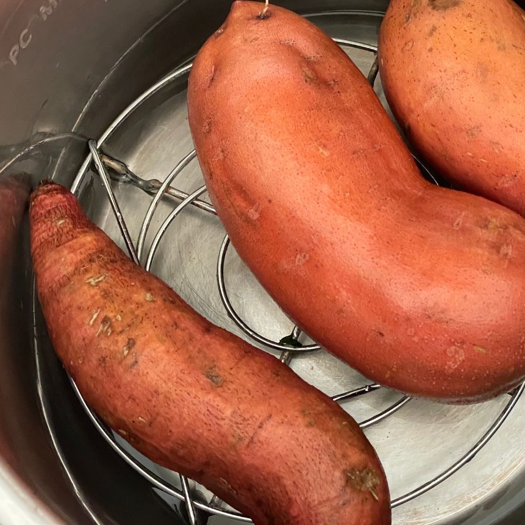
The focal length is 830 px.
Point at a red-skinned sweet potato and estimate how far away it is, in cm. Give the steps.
Pixel: (364, 219)
Endpoints: (203, 47), (519, 381)
Size in pixels = sqrt((519 - 203)^2 + (381 - 47)^2) = 460 px
Physical size ≈ 14.5 cm
Distance from the camera = focal length * physical size / size in pixels = 830 * 14.5 / 460 = 26.2 cm
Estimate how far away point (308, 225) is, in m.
0.26
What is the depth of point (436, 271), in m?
0.26
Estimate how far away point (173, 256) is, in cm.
35.6
